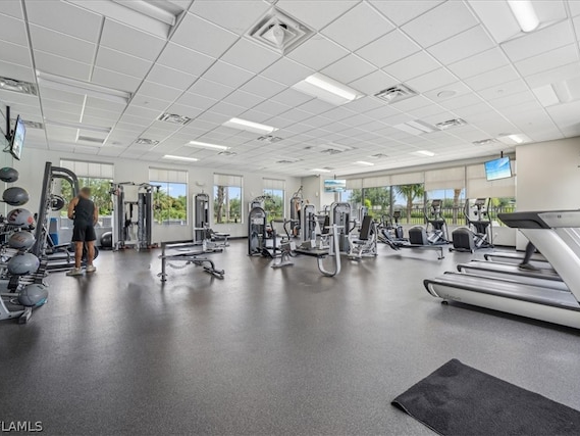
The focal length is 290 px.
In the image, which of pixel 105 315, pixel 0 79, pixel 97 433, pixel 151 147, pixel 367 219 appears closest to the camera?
pixel 97 433

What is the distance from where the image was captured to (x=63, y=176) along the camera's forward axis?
220 inches

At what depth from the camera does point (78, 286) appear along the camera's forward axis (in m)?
4.46

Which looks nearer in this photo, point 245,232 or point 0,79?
point 0,79

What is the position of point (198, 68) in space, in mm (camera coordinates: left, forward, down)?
(1195, 3843, -1949)

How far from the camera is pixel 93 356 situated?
2268 millimetres

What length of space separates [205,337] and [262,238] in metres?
5.06

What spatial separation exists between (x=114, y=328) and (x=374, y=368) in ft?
7.88

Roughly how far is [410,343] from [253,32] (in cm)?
338

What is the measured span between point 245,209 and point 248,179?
1341mm

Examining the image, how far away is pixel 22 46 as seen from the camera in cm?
332

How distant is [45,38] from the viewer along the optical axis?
317 centimetres

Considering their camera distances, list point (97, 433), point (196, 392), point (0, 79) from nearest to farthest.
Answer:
point (97, 433)
point (196, 392)
point (0, 79)

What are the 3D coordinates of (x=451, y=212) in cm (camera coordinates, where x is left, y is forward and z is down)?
(-584, 1040, -18)

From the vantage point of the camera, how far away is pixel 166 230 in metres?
10.8

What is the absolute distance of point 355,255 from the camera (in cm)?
702

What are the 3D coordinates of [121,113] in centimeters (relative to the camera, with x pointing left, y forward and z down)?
(315, 555, -195)

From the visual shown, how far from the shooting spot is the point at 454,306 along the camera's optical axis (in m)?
3.35

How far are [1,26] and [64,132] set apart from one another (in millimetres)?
4413

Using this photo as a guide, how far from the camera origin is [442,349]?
231 cm

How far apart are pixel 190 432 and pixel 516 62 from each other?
502cm

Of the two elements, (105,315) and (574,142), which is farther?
(574,142)
